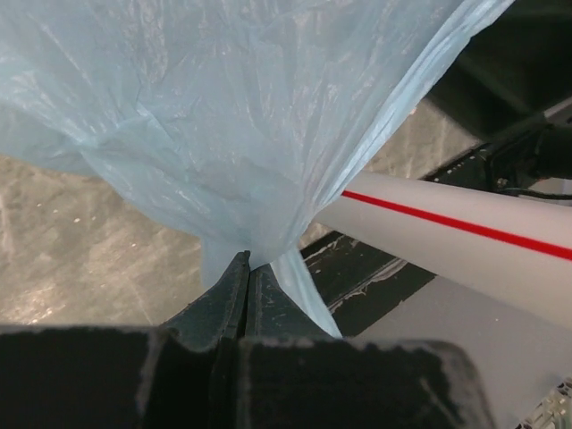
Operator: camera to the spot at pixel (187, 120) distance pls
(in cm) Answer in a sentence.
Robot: Relative to the camera, the spot at pixel (187, 120) sits at a depth of 21.6 centimeters.
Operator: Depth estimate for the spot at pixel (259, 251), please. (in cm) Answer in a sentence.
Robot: Measured from the camera, the spot at pixel (259, 251) is 14.3 centimeters away.
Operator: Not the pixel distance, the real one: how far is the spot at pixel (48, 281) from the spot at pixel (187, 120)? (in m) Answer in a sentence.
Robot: The vector from the spot at pixel (48, 281) to the spot at pixel (187, 120) has a length of 0.164 meters.
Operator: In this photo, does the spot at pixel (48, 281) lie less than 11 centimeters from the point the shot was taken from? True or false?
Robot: false
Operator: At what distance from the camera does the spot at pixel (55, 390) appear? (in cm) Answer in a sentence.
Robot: Along the camera's viewing axis, the spot at pixel (55, 390) is 3.0 centimeters out.
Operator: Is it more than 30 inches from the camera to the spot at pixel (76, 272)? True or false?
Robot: false
